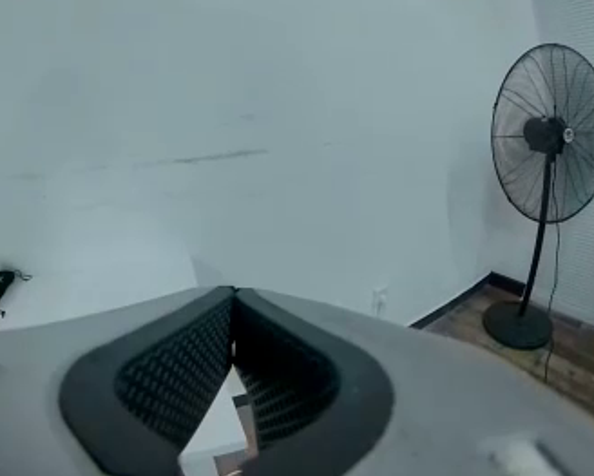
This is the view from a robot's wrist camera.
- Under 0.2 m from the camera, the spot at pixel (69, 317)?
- no
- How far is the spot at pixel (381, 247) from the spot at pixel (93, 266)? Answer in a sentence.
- Measured in 3D, the distance from the spot at pixel (381, 247) to the spot at pixel (93, 266) is 1068 mm.
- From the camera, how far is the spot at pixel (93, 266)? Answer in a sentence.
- Looking through the camera, the spot at pixel (93, 266) is about 701 mm away.
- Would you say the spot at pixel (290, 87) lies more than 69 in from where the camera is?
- no
